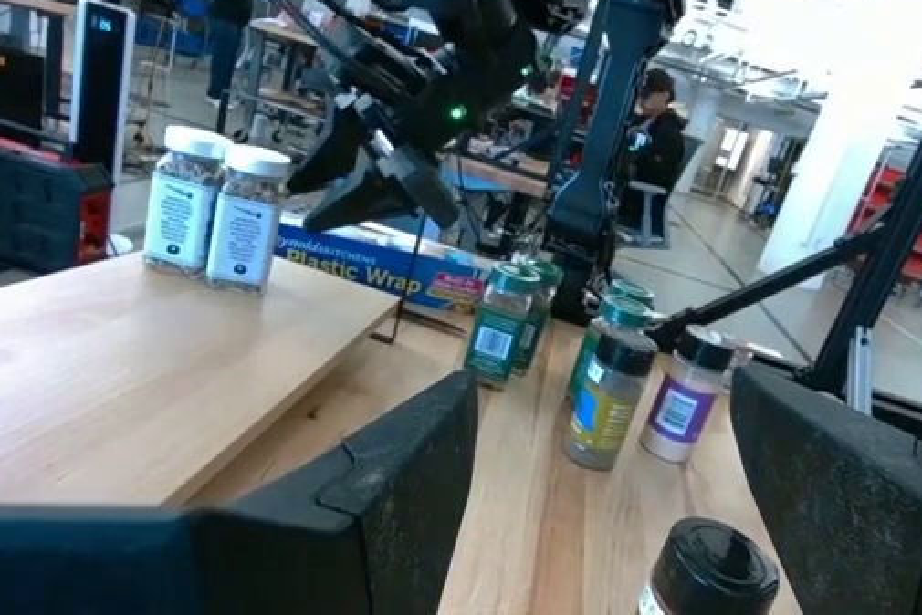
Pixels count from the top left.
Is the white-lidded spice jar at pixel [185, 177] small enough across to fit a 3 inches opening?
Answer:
Yep
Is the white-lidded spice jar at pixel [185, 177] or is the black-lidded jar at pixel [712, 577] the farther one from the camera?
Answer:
The white-lidded spice jar
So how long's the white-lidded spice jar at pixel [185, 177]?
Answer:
4.4 inches
